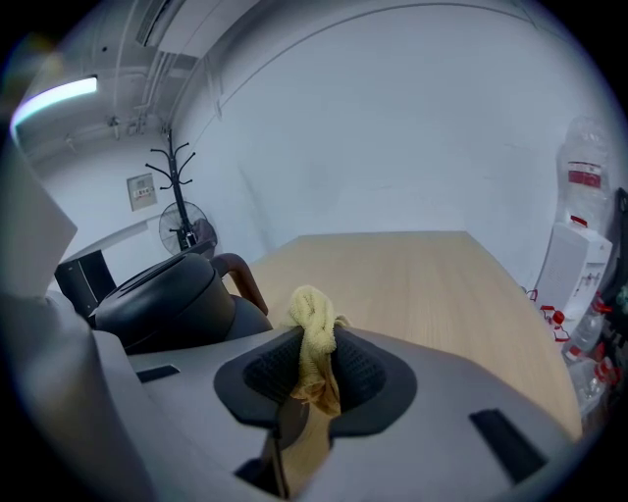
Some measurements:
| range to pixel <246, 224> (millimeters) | 1507 |
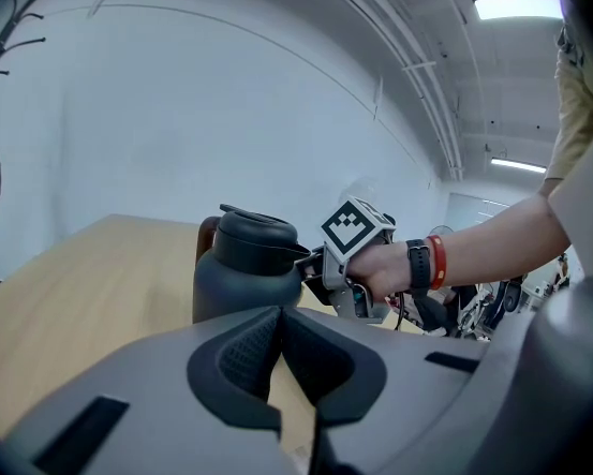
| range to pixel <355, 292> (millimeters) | 209 |
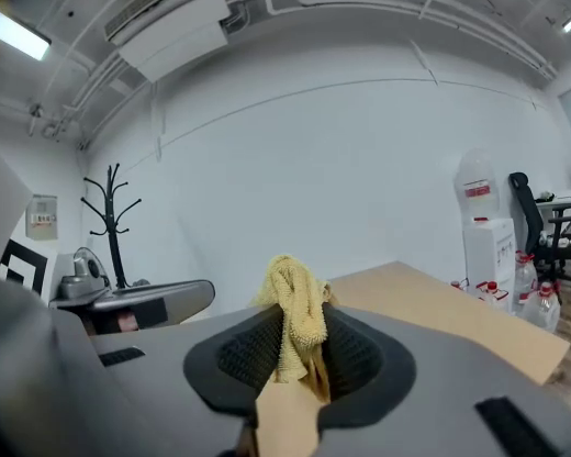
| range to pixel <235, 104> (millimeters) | 1298 |
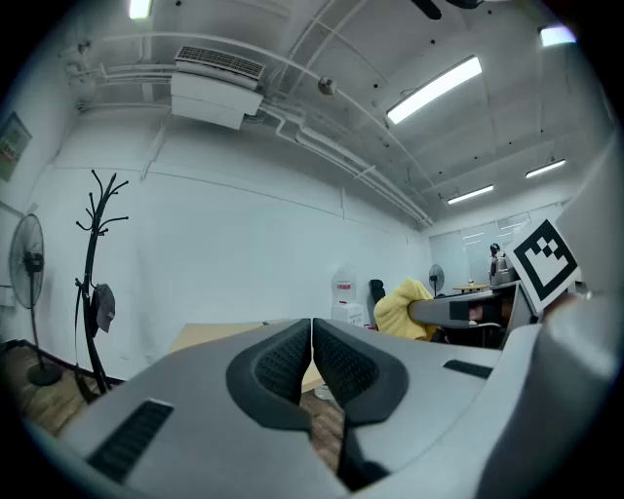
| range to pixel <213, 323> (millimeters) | 1235 |
